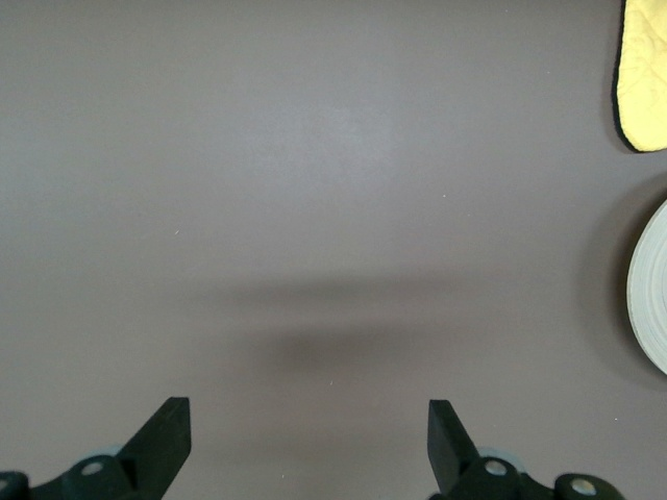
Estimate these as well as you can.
Can you see whether the point at (180,58) or the point at (65,478) is farther from the camera?
Answer:
The point at (180,58)
What's the distance from my viewpoint to the point at (133,107)? No need to be exact.
Answer:
Roughly 0.49 meters
From the camera, how far is the point at (62,241)? No need to be exact.
Answer:
Roughly 0.51 meters
Give me the range from the camera to the point at (518,346). No need to be exact.
Answer:
Roughly 0.53 meters
Using depth, how far is the point at (133,107) from the point at (440,289)? No need to be exact.
Answer:
Roughly 0.44 meters
Depth estimate for the point at (440,289), please. No need to be exact.
Answer:
Roughly 0.52 meters
How far is the point at (649,442) from where the picture was taken? No need to be exact.
Answer:
Roughly 0.54 meters
Any idea how far the point at (180,58) is from the point at (65,478)? No need to be exact.
Answer:
Roughly 0.50 meters
